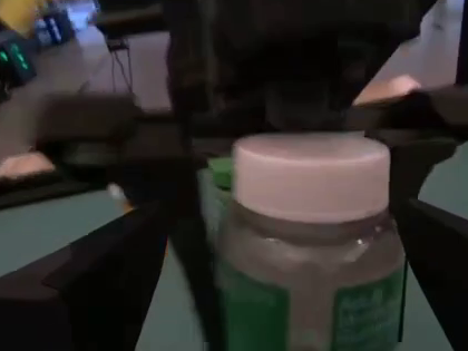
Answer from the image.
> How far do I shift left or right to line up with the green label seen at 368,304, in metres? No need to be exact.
Right: 0.02 metres.
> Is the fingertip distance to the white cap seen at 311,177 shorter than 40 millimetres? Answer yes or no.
Yes.
